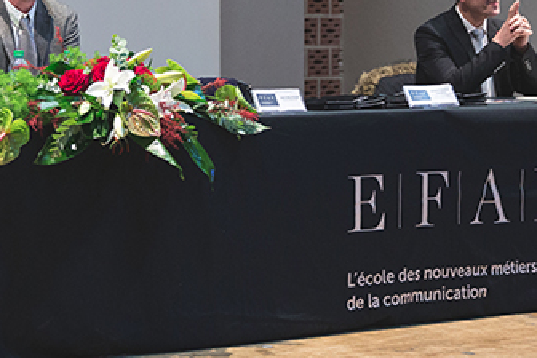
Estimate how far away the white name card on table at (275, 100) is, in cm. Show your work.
Edge pixels: (253, 101), (303, 99)
Physical span ≈ 14.3 cm
Span in the image = √((303 − 253)² + (101 − 99)²) = 50 px
Focal length ≈ 1240 px
Depth = focal length × physical span ÷ span in the image = 1240 × 14.3 ÷ 50 = 354.6 cm
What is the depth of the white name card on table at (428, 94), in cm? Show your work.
Edge pixels: (404, 97), (456, 95)
Physical span ≈ 15.4 cm
Span in the image = √((456 − 404)² + (97 − 95)²) = 52 px
Depth = focal length × physical span ÷ span in the image = 1240 × 15.4 ÷ 52 = 367.2 cm
